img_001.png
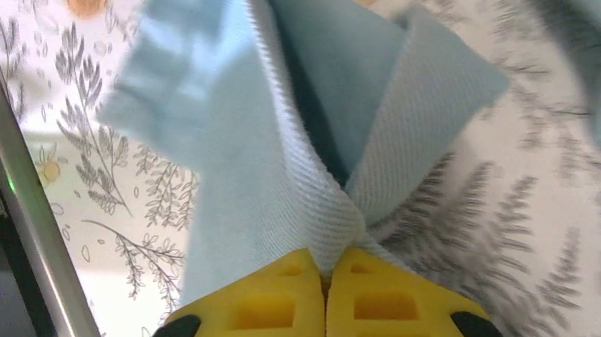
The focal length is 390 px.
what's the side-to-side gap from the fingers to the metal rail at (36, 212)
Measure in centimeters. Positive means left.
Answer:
+16.0
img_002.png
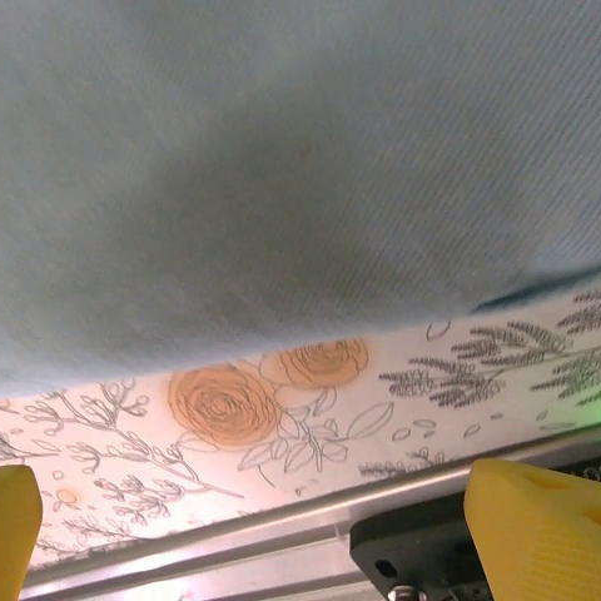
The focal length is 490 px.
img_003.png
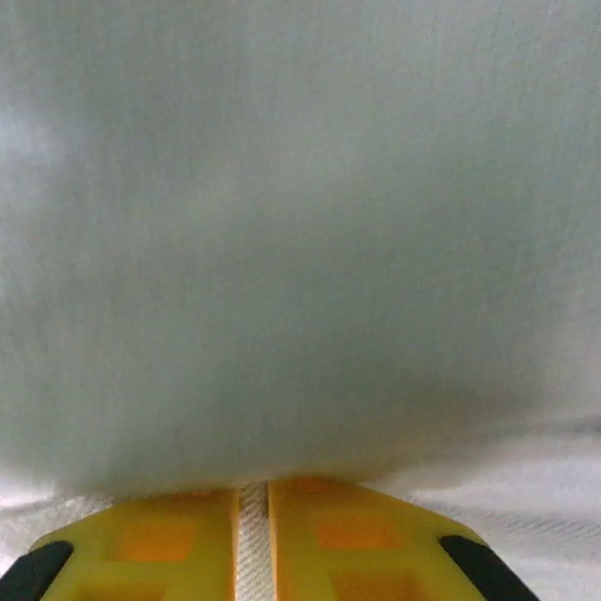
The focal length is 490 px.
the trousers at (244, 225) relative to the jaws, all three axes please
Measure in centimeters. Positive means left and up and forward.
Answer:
(+0.2, +5.2, -0.1)
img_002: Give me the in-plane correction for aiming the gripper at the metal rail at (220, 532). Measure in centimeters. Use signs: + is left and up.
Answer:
(+1.2, -10.1)
